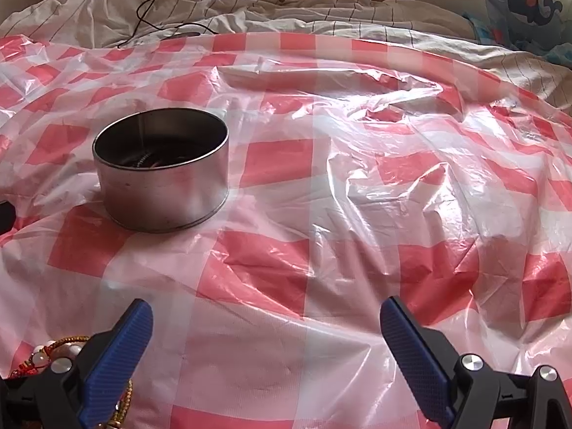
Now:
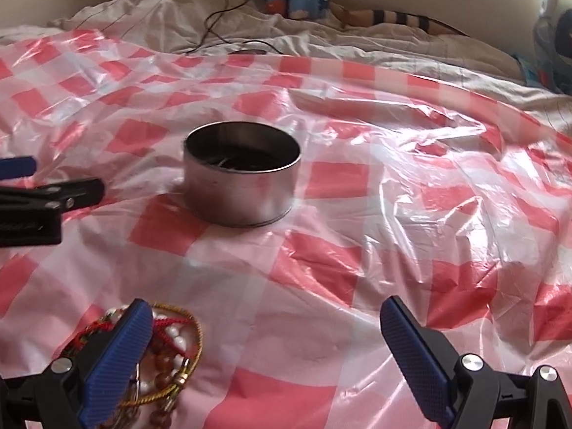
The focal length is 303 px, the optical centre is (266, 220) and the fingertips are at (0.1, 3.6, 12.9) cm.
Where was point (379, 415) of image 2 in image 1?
out of view
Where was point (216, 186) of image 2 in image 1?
[129, 189]
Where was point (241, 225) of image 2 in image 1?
[167, 229]
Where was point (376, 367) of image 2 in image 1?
[341, 390]
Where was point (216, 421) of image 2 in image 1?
out of view
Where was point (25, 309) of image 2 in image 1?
out of view
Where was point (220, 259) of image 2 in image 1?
[139, 276]
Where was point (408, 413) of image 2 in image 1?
out of view
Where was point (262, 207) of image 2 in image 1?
[188, 205]
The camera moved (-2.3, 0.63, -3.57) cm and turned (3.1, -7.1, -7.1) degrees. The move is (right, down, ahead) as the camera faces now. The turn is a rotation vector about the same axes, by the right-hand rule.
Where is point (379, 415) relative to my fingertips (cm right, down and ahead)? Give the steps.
Same point in image 1: out of view, so can't triangulate
Depth by eye ≈ 12.0 cm
Right of the camera ≈ 5.6 cm
Down from the camera ≈ 9.7 cm
From the fingertips = (right, down, depth) − fingertips = (5.6, 9.7, 12.0) − (0.1, 3.6, 12.9) = (5.5, 6.1, -0.9) cm
Between the fingers? no
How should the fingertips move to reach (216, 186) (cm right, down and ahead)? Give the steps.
Same point in image 1: (129, 189)
Lens distortion: too large to triangulate
Depth by eye ≈ 21.4 cm
Right of the camera = (x − centre x) × depth ÷ focal length = (216 − 266) × 21.4 ÷ 303 = -3.5 cm
Down from the camera = (y − centre y) × depth ÷ focal length = (186 − 220) × 21.4 ÷ 303 = -2.4 cm
From the fingertips = (right, down, depth) − fingertips = (-3.5, -2.4, 21.4) − (0.1, 3.6, 12.9) = (-3.6, -6.0, 8.5) cm
Between the fingers? no
